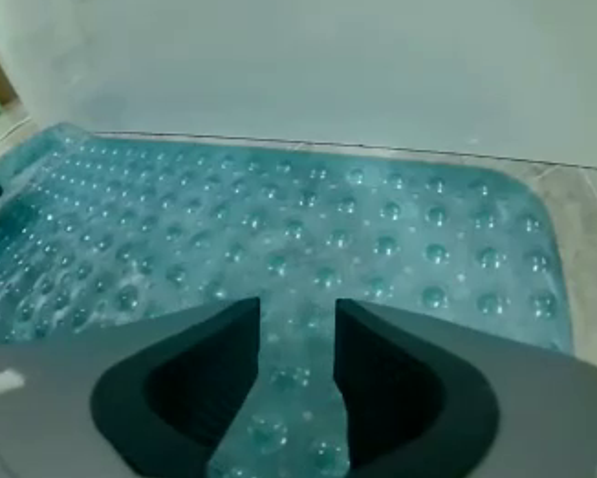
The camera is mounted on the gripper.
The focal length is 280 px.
Q: In this image, which is closer: pixel (466, 173) or pixel (548, 240)?
A: pixel (548, 240)
Q: In this image, which is closer: pixel (557, 151) or pixel (195, 107)?
A: pixel (557, 151)
Q: Work out how far pixel (477, 200) is from the camera's viewpoint. I need it in cm. A rough figure will do. Just the number.
A: 24
Q: What depth would a depth sensor at the camera report for pixel (473, 204)? I need it in cm. A rough figure will do. Just the number.
A: 24
